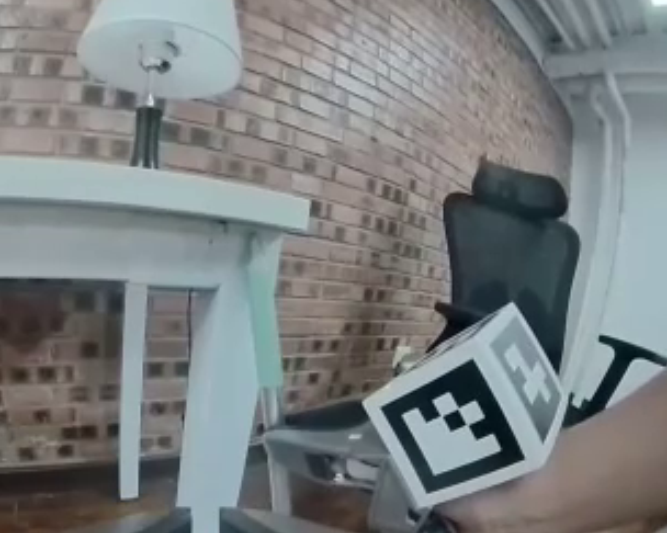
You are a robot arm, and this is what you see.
| lens-to-point at (14, 444) distance | 47 cm. |
| the point at (14, 444) → the point at (82, 163) length | 86 cm. |
| the point at (448, 233) depth value | 115 cm. |
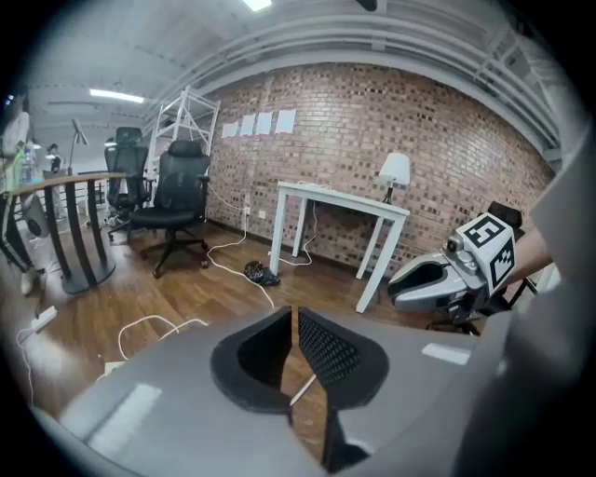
| lens-to-point at (413, 276) distance | 18 cm. |
| the point at (204, 129) → the point at (217, 268) length | 231 cm. |
| the point at (270, 190) depth value | 157 cm. |
